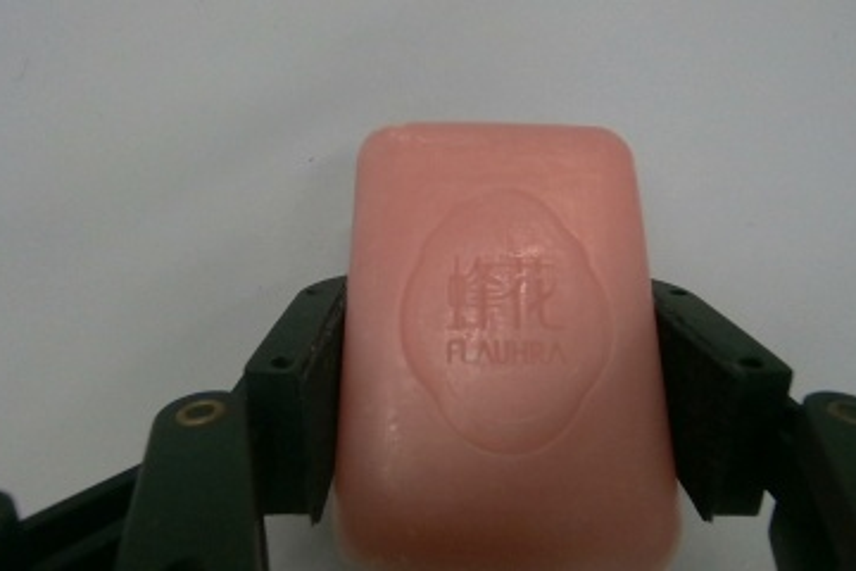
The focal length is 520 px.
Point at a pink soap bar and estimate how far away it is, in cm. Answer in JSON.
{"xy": [507, 462], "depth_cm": 7.3}
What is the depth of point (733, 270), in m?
0.117
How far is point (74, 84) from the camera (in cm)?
13.2
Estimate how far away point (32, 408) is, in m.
0.106
